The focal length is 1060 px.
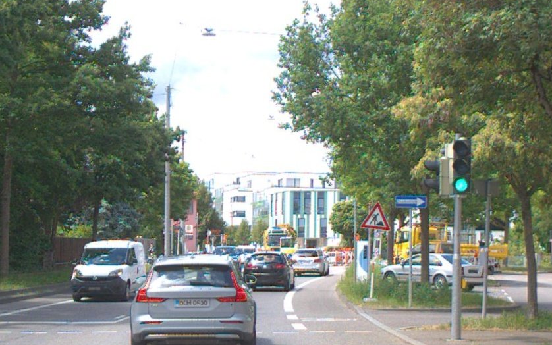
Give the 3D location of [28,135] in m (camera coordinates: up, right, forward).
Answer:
(1.37, -9.41, 40.07)

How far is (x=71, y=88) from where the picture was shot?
35801 mm

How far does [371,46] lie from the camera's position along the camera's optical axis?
29107 mm

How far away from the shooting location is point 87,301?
104ft

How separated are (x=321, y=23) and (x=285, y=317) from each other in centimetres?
998

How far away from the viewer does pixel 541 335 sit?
19276mm

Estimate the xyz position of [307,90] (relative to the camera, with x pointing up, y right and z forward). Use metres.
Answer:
(2.19, 0.86, 30.34)

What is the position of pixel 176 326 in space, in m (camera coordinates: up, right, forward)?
(-2.02, -1.36, 14.55)

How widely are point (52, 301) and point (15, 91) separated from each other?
919 centimetres

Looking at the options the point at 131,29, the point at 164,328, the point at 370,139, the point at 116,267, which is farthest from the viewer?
the point at 131,29

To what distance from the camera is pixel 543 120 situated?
1715 centimetres

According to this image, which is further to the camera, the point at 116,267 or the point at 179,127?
the point at 179,127

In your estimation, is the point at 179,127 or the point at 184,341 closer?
the point at 184,341

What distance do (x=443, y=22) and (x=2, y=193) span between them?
34.1m

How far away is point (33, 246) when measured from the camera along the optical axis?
49.6 m

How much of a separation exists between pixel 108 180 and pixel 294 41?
18.8 m

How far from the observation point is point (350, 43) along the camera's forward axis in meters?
29.5

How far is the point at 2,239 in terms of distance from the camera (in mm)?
46190

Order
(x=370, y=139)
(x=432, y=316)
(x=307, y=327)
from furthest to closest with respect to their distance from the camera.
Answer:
(x=370, y=139), (x=432, y=316), (x=307, y=327)

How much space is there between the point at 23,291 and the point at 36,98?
6.42 metres

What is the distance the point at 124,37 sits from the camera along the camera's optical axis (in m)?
39.9

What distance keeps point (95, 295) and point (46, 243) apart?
19.9 metres

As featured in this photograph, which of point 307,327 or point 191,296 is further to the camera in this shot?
point 307,327
